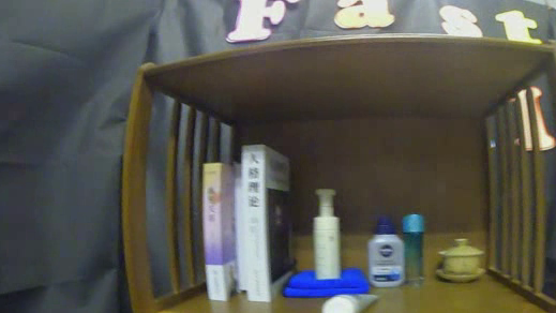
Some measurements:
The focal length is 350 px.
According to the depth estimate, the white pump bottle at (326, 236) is 58.1cm from the camera.
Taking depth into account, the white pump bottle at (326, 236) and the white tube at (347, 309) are 22.5cm apart.
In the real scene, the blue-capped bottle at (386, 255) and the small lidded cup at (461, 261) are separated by 13.3cm, point to point.
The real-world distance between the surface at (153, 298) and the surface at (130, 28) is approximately 118.0cm.
